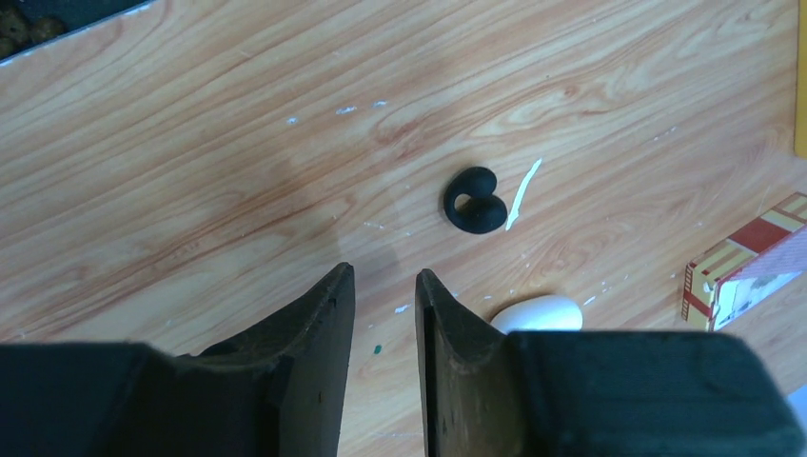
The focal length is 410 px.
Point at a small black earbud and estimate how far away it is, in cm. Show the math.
Pixel: (478, 218)
Endpoints: (462, 172), (483, 233)
Apparent span = sqrt((483 - 462)**2 + (233 - 172)**2) = 65 px
Actual span ~ 2.5 cm
Depth = focal length * actual span / apparent span = 410 * 2.5 / 65 = 15.8 cm
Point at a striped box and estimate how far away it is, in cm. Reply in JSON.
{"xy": [755, 261], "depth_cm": 25.1}
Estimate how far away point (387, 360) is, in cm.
19.9
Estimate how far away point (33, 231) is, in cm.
11.1
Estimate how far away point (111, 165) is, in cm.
11.0
